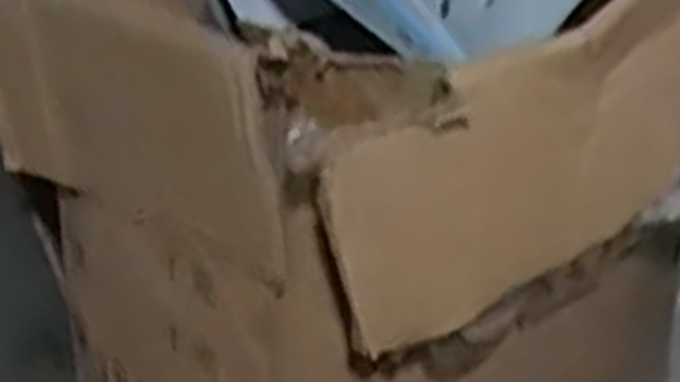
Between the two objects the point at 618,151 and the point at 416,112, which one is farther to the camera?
the point at 618,151

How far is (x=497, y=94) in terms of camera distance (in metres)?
0.701

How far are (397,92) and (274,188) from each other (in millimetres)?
98

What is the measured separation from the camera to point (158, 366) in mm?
910

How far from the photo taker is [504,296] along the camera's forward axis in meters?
0.760

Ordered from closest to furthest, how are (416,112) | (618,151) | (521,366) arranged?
(416,112), (618,151), (521,366)

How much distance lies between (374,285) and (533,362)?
0.634 ft

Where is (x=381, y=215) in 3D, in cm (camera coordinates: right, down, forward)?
(2.1, 1.2, 70.3)

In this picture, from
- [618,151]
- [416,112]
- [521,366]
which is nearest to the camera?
[416,112]

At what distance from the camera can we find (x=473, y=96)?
0.691 meters

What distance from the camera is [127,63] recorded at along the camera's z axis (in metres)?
0.849

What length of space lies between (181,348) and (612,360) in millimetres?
305

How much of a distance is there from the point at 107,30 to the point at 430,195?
10.14 inches

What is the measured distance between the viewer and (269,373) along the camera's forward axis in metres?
0.849

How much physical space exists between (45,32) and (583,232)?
0.362m

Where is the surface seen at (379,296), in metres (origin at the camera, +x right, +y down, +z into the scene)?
(0.020, 0.054, 0.726)

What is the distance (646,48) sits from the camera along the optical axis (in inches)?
30.41

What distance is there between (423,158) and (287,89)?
8.3 centimetres

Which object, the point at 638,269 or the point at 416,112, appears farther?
the point at 638,269

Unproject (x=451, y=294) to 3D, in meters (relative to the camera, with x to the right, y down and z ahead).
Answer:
(0.058, 0.054, 0.744)

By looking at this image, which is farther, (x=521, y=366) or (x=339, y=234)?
(x=521, y=366)

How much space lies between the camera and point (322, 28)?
2.953ft

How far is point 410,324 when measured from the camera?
74.1cm
